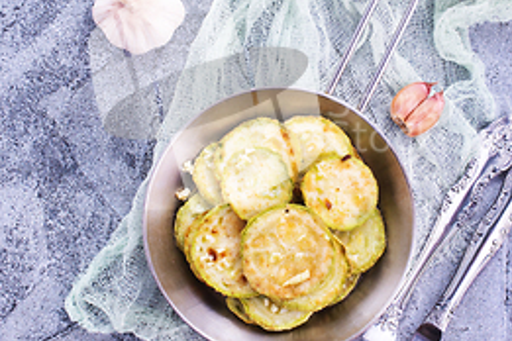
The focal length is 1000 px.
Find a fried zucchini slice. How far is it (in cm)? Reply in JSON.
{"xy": [287, 253], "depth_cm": 48.6}
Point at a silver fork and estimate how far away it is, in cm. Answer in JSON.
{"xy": [383, 330], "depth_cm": 54.7}
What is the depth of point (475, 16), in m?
0.571
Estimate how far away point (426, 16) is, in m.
0.581
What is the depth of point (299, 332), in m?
0.516
